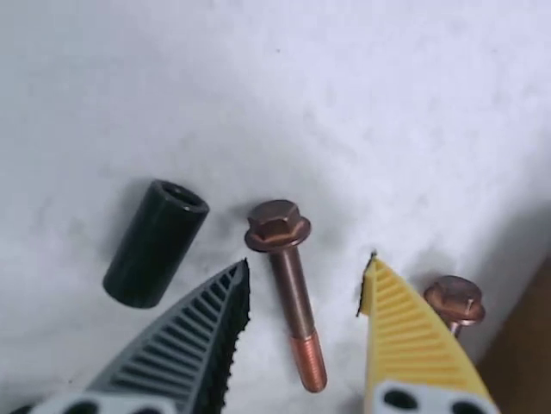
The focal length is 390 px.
The copper hex-head bolt near (288, 276) — depth?
[A] 26.4 cm
[B] 13.2 cm
[C] 6.6 cm
[D] 3.3 cm
Answer: B
Ranking the surface at (535, 260) and the surface at (123, 114) by distance from the camera, which comes out farther?
[A] the surface at (535, 260)
[B] the surface at (123, 114)
Answer: A
What depth does the camera see the white worktop near (387, 103) at?
[A] 13.3 cm
[B] 2.9 cm
[C] 1.3 cm
[D] 6.2 cm
Answer: A
Give me the depth of the surface at (476, 257).
[A] 30.1 cm
[B] 14.9 cm
Answer: B
the surface at (326, 34) further than 20 cm from cam
[A] No
[B] Yes
Answer: A
Tell me how far into the scene the surface at (519, 191) sits, measured from the camera.
[A] 6.9 cm
[B] 14.5 cm
Answer: B
Please report the distance between the lens and the surface at (450, 283).
[A] 5.6 cm
[B] 8.9 cm
[C] 3.6 cm
[D] 14.1 cm
Answer: D
